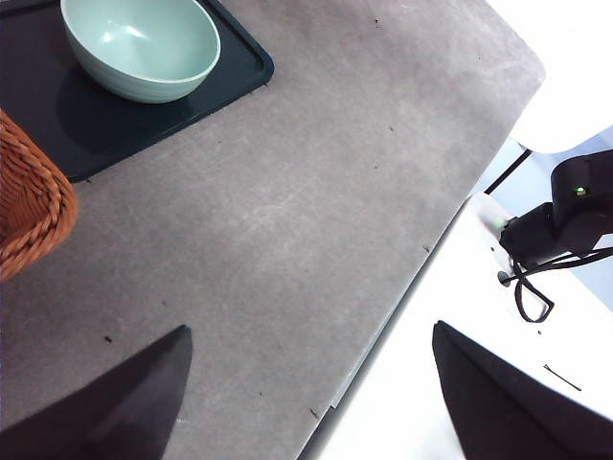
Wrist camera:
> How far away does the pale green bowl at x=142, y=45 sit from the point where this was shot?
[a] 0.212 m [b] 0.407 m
b
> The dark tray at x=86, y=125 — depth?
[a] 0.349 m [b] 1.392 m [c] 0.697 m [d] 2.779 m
a
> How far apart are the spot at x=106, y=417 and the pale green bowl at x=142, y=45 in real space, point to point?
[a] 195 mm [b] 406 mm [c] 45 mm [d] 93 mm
b
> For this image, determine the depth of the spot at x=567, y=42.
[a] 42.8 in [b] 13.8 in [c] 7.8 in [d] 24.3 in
a
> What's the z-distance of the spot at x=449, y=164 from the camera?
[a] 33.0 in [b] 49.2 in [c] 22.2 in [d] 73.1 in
c
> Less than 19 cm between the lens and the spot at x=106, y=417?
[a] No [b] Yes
b
